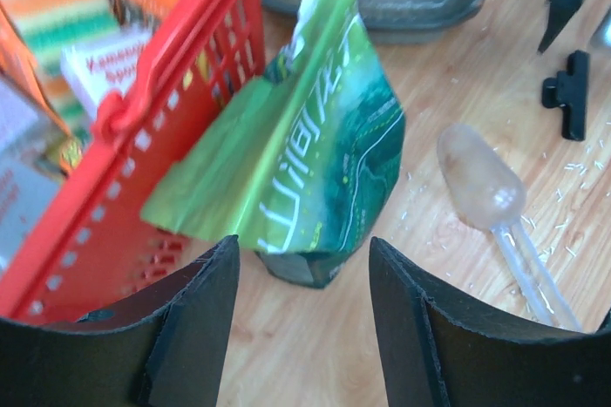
Which direction, right or left as seen by the camera, moves the black clip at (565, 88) horizontally farther from the packet at (282, 180)?
=> right
To place a cup beside the black clip on the side away from the packet at (282, 180), should it go left or right of the black clip in the image?
=> right
Were both items moved onto the same ray from the camera without changing their distances, which would be the occluder, the black clip or the packet at (282, 180)?
=> the packet
Flicking between left and right images of a stereo camera here, which would appear to jump less: the packet at (282, 180) or the black clip?
=> the black clip
